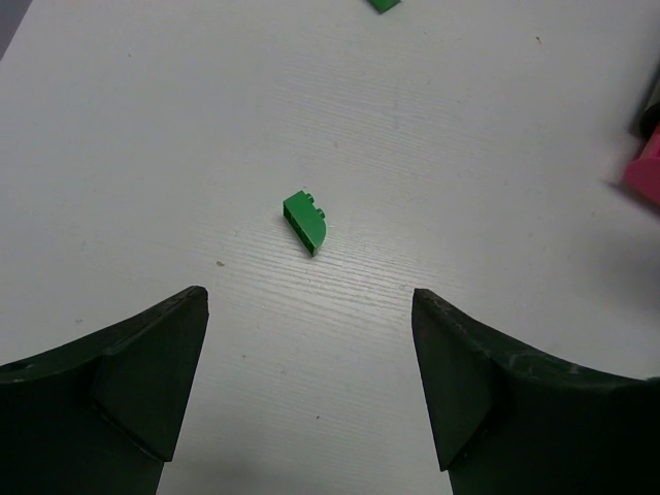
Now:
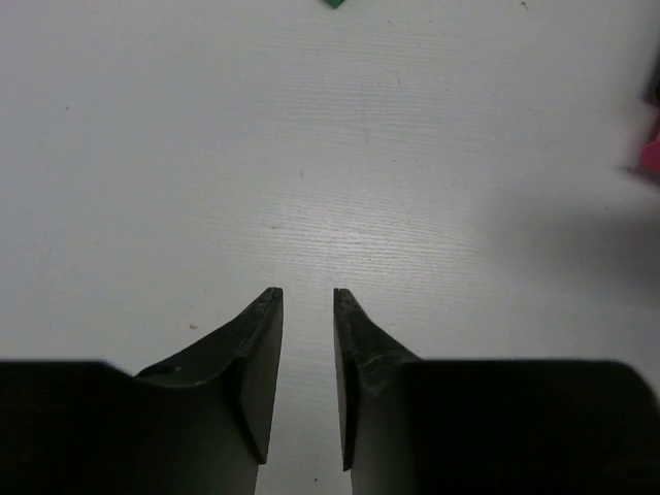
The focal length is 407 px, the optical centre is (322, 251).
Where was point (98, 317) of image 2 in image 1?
[132, 242]
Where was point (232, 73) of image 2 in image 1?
[284, 51]
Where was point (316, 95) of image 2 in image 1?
[355, 81]
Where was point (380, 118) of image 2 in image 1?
[409, 109]
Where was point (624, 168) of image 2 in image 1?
[609, 183]
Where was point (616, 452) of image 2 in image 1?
on the gripper
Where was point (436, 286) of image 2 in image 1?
[444, 258]
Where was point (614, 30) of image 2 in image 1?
[609, 71]
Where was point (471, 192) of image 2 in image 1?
[481, 183]
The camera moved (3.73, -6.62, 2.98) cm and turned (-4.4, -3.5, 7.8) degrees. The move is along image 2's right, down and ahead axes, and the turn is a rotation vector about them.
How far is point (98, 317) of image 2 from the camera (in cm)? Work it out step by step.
Same point in image 1: (132, 242)
Lens distortion: small
With the camera's turn undone = (132, 242) rotated by (4.4, 3.5, -7.8) degrees = (159, 235)
Shift in y = 235 - 317 = -82 px
Pixels from centre = 235 - 251 = -16 px
Depth = (focal length * move down - pixels from centre * move ahead) / shift = (407 * (-6.62) - (-16) * 2.98) / (-82) = (-2694.34 - (-47.68)) / (-82) = -2646.66 / (-82) = 32.3 cm
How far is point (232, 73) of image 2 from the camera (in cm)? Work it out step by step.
Same point in image 1: (284, 51)
Lens distortion: small
With the camera's turn undone = (284, 51) rotated by (4.4, 3.5, -7.8) degrees = (278, 18)
Shift in y = 18 - 73 = -55 px
Pixels from centre = 18 - 251 = -233 px
Depth = (focal length * move down - pixels from centre * move ahead) / shift = (407 * (-6.62) - (-233) * 2.98) / (-55) = (-2694.34 - (-694.34)) / (-55) = -2000 / (-55) = 36.4 cm
